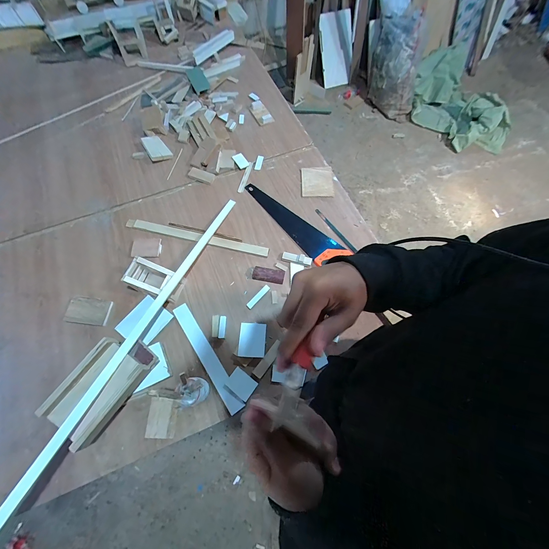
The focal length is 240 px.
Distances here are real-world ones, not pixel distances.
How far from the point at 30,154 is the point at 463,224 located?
251.3 centimetres

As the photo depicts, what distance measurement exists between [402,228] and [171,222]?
61.04 inches

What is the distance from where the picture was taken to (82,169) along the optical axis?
96.8 cm

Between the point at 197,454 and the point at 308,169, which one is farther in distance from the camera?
the point at 197,454

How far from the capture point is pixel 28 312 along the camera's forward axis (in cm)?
73.4

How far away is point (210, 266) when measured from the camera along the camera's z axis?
2.594 ft

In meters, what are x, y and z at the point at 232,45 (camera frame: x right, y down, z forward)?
(-0.228, -1.246, 1.319)

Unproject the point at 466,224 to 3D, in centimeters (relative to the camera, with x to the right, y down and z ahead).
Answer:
(138.0, -36.1, 174.8)

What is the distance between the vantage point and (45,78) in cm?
123.6

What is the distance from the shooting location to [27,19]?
1.28 meters

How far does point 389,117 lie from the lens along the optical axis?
6.681 ft

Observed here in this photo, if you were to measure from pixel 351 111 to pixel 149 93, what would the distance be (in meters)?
1.71

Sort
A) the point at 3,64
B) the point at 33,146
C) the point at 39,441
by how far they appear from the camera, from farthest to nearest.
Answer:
the point at 3,64
the point at 33,146
the point at 39,441

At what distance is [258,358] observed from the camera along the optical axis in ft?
2.21

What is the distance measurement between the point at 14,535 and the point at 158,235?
1.53 meters

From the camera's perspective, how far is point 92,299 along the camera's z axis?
2.392ft

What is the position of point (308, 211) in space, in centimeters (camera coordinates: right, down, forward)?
(12.2, -22.4, 86.7)

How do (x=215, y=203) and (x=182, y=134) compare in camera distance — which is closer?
(x=215, y=203)

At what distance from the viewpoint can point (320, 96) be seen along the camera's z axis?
2.33m

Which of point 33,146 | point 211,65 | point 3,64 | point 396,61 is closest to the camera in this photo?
point 33,146

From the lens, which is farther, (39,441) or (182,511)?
(182,511)

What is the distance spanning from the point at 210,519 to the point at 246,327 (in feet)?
3.66

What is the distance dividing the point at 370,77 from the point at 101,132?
82.40 inches
